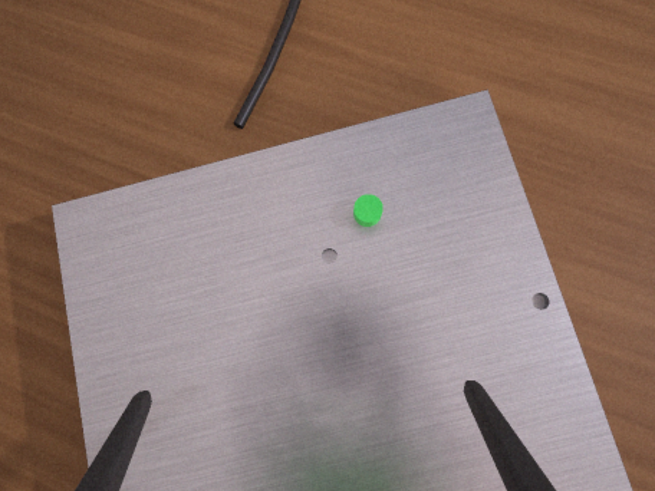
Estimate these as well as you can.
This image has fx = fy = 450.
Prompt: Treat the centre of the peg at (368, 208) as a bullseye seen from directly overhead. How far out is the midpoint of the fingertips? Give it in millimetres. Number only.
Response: 58

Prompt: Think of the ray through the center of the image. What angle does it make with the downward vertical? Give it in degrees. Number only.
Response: 12

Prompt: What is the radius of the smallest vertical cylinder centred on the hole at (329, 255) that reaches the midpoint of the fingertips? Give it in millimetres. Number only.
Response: 40

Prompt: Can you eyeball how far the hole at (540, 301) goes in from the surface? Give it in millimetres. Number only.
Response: 3

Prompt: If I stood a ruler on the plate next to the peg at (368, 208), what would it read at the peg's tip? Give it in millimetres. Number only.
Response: 6

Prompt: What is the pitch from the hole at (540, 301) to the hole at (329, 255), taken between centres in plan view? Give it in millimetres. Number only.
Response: 73

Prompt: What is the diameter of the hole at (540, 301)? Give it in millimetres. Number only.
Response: 6

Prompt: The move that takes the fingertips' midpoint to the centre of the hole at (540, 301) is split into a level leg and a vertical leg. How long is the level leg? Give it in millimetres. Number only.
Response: 78

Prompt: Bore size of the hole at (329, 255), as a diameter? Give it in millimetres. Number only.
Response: 6

